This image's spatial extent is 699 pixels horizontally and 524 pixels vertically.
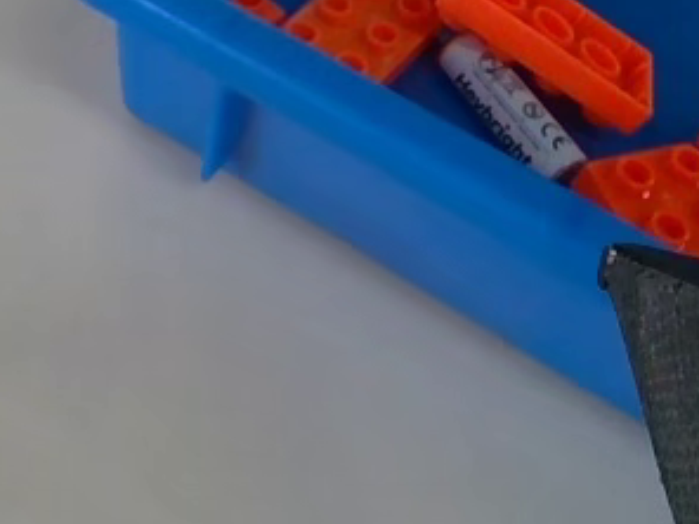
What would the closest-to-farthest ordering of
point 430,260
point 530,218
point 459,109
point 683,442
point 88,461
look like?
point 683,442 < point 530,218 < point 88,461 < point 430,260 < point 459,109

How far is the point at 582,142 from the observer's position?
0.250 meters

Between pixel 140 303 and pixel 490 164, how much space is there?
0.274 feet

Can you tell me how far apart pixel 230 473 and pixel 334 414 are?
2.6cm

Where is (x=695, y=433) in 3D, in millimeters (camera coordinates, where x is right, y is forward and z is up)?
(31, 90, -15)

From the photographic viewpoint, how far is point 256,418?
19.7cm

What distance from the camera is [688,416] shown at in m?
0.092

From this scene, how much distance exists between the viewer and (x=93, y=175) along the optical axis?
0.215m

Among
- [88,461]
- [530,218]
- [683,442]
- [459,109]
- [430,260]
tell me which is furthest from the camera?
[459,109]

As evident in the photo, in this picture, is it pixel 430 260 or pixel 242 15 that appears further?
pixel 430 260

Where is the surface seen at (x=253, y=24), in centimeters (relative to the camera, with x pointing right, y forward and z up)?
(-1.8, 17.0, 4.4)

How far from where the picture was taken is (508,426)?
21.0cm

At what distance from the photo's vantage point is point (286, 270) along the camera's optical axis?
0.216 m

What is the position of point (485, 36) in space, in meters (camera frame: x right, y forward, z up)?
(0.033, 0.234, 0.055)

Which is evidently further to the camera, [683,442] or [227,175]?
[227,175]

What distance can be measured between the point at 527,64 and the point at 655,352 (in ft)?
0.502

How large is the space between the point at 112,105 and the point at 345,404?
93 millimetres

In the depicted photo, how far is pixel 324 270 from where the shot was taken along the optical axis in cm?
21.8

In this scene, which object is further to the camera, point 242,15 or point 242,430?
point 242,430

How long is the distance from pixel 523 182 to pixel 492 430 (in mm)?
65

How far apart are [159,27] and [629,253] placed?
10.2 centimetres

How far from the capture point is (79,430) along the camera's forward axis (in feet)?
0.613

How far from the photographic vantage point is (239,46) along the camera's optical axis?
0.168 metres
